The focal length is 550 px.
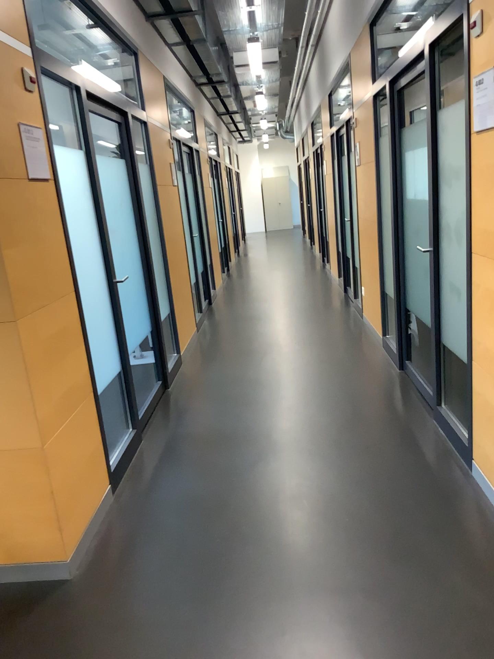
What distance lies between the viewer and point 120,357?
333 centimetres

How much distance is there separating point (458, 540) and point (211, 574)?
100cm

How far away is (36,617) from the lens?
203cm

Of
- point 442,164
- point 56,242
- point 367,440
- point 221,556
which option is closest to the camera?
point 221,556

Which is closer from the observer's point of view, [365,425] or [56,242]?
[56,242]

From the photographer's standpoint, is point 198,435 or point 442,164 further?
point 198,435

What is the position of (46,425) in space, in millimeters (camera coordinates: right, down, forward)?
(-797, 384, 2160)

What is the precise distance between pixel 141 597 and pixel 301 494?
0.90m

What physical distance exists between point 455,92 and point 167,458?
2365 millimetres

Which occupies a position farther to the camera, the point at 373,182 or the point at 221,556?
the point at 373,182

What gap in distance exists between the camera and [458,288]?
103 inches

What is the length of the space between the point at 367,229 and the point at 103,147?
2429mm

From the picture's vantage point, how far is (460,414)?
9.36ft

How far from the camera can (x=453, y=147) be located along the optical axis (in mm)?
2486

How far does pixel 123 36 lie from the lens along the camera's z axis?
4.00 m

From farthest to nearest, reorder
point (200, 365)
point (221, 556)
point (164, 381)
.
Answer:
point (200, 365), point (164, 381), point (221, 556)

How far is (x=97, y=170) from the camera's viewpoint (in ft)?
10.3

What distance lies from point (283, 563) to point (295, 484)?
601 mm

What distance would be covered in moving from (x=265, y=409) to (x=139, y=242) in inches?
60.8

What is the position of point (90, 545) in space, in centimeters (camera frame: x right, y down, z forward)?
(-69, 95, 239)

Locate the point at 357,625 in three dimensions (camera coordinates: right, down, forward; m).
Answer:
(0.37, 0.99, 1.82)

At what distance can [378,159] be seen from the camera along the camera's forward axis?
434 cm

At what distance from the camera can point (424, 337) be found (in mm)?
3887
